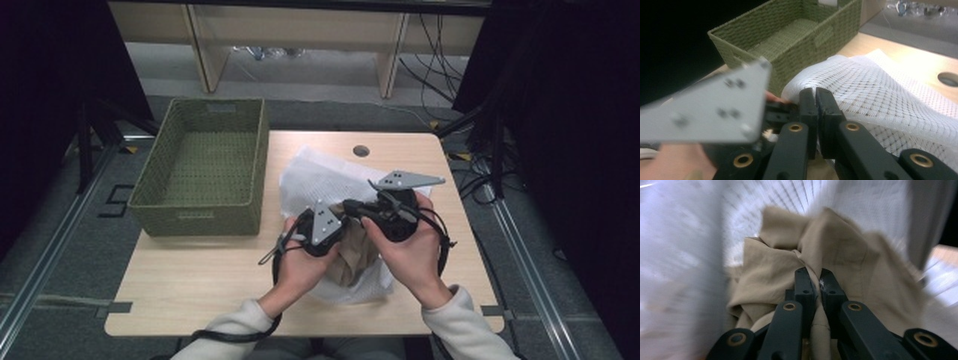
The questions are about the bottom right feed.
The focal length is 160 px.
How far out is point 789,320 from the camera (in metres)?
0.06

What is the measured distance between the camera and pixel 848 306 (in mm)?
71

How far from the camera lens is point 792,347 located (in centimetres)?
5.1

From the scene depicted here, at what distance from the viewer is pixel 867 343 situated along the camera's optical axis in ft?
0.17

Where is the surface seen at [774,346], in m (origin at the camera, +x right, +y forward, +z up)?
(-0.008, 0.051, -0.024)

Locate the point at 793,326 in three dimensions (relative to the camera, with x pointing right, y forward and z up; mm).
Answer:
(-2, 59, -20)

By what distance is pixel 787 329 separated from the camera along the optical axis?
58 mm

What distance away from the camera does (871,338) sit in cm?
5.5

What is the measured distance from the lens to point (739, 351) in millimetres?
50

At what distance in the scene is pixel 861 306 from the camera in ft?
0.24

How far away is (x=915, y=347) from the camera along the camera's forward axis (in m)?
0.05

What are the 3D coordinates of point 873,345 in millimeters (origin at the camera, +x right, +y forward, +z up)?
(24, 52, -24)
